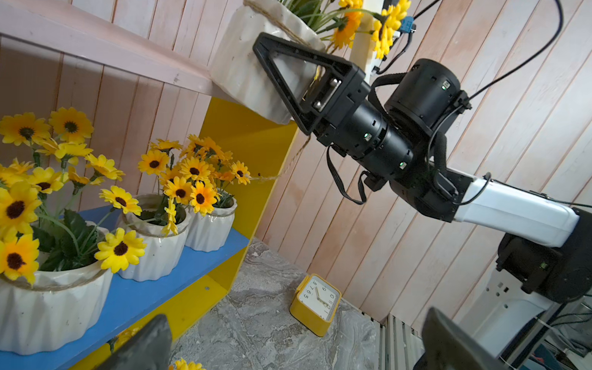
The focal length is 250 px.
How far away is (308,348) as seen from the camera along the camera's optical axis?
21.71 inches

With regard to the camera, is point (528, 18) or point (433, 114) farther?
point (528, 18)

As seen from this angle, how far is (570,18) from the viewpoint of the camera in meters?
0.57

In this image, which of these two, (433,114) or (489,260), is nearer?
(433,114)

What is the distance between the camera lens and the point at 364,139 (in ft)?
0.84

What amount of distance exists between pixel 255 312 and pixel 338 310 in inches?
9.88

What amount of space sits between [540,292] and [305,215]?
58.2cm

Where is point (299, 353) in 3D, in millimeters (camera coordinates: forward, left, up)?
(531, -8, -320)

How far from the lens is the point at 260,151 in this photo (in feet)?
1.62

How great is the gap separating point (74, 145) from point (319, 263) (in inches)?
29.09

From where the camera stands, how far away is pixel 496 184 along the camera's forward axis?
32.3 cm

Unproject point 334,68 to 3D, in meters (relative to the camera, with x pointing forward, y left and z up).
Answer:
(0.215, -0.033, 0.093)

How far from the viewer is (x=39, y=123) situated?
0.863ft

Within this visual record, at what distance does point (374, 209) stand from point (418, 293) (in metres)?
0.26

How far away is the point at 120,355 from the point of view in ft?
0.23

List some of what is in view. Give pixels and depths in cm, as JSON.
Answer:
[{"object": "tilted pot", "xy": [239, 74], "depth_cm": 20.3}, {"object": "shelf", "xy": [95, 42], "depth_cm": 13.8}]

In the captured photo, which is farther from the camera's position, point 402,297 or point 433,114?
point 402,297

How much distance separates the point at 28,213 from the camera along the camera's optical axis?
0.591ft
